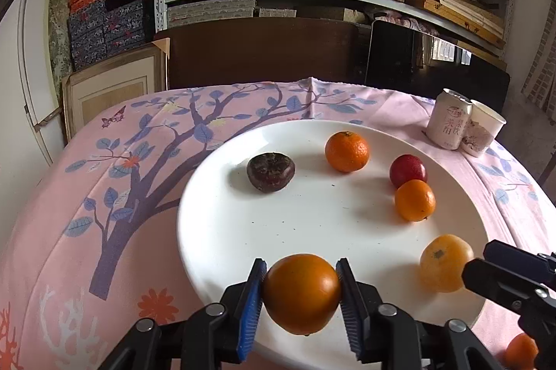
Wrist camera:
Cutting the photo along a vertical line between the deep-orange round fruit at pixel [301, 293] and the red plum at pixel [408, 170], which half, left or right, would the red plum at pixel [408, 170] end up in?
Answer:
right
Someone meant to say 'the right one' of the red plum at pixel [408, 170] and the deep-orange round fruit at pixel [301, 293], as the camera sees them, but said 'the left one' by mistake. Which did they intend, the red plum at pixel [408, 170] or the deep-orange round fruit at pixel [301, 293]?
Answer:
the red plum
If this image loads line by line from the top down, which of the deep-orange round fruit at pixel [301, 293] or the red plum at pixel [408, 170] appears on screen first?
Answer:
the red plum
